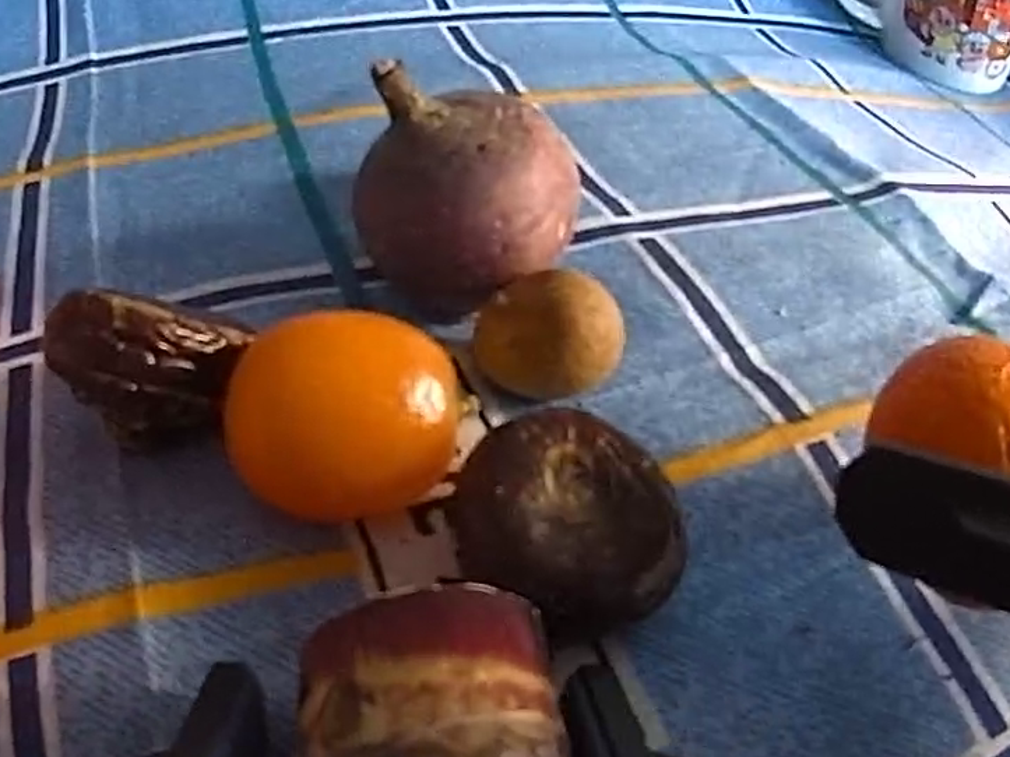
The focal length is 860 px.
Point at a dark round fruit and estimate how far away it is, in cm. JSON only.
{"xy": [562, 509], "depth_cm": 12.5}
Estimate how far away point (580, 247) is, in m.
0.206
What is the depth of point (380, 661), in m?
0.097
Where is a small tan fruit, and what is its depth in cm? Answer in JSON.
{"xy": [546, 340], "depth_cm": 15.7}
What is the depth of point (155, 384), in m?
0.139
